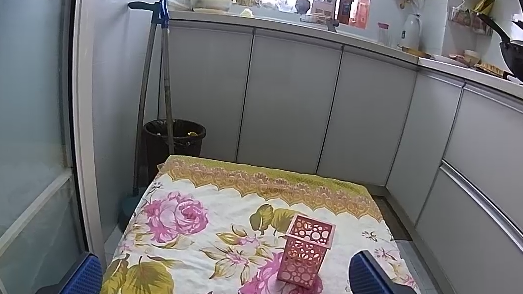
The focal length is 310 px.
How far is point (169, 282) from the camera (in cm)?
47.1
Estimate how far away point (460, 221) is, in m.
0.82
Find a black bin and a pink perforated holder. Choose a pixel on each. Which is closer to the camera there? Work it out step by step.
Black bin: pixel (157, 152), depth ≈ 115.9 cm
Pink perforated holder: pixel (308, 243), depth ≈ 45.8 cm
Depths: 45.8 < 115.9
Answer: pink perforated holder
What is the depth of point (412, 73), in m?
1.20
